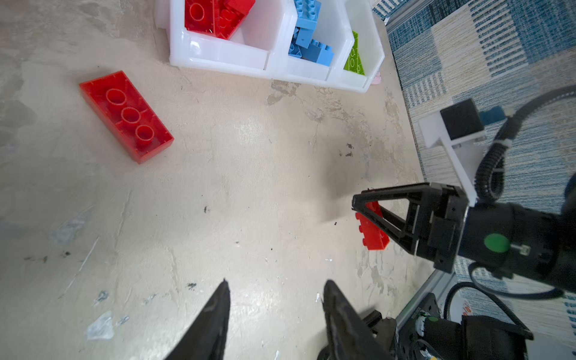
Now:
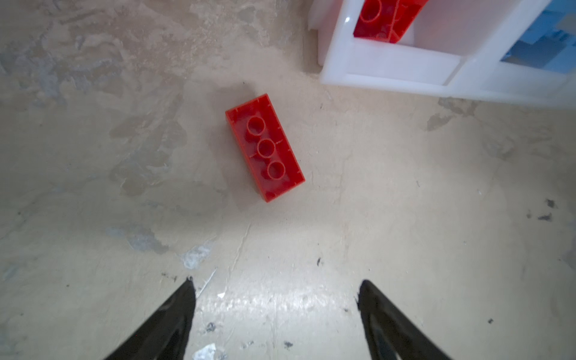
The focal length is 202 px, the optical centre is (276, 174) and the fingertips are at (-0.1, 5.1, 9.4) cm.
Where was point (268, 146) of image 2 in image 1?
[133, 114]
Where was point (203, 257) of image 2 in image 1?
[80, 230]
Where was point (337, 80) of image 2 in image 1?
[183, 61]
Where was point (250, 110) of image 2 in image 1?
[107, 84]
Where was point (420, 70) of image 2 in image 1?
[245, 58]
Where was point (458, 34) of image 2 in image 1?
[263, 36]
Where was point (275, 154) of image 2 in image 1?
[141, 120]
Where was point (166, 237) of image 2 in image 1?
[25, 219]
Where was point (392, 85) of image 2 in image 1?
[229, 68]
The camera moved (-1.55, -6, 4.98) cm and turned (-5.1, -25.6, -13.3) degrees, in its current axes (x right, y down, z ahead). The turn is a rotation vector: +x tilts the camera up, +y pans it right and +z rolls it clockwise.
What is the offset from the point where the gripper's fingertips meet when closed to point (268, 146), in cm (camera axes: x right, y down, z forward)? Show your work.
In image 1: (133, 114)
Lens distortion: small
With the camera's turn undone = (133, 114) rotated by (5.1, 25.6, 13.3) degrees = (255, 88)
Disparity in y = 88 − 146 = -58 px
Pixels from centre = 88 − 174 = -86 px
Depth = (focal length × move down − pixels from centre × move ahead) ÷ disparity = (202 × (-6) − (-86) × 4.98) ÷ (-58) = (-1212 − (-428.28)) ÷ (-58) = -783.72 ÷ (-58) = 13.5 cm
Right of the camera = (x − centre x) × depth ÷ focal length = (268 − 276) × 13.5 ÷ 202 = -0.5 cm
Down from the camera = (y − centre y) × depth ÷ focal length = (146 − 174) × 13.5 ÷ 202 = -1.9 cm
Offset = (right, down, depth) − fingertips = (-0.5, -1.9, 13.5) − (-0.1, 5.1, 9.4) = (-0.4, -7.0, 4.1) cm
Is that point where the fingertips would close? no
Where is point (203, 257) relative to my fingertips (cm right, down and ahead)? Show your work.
In image 1: (80, 230)
Lens distortion: small
With the camera's turn undone = (80, 230) rotated by (5.1, 25.6, 13.3) degrees = (205, 174)
Disparity in y = 174 − 257 = -83 px
Pixels from centre = 174 − 174 = 0 px
Depth = (focal length × move down − pixels from centre × move ahead) ÷ disparity = (202 × (-6) − 0 × 4.98) ÷ (-83) = (-1212 − 0) ÷ (-83) = -1212 ÷ (-83) = 14.6 cm
Right of the camera ≈ -5.3 cm
Down from the camera ≈ 5.7 cm
Offset = (right, down, depth) − fingertips = (-5.3, 5.7, 14.6) − (-0.1, 5.1, 9.4) = (-5.2, 0.6, 5.2) cm
Is that point where the fingertips would close? no
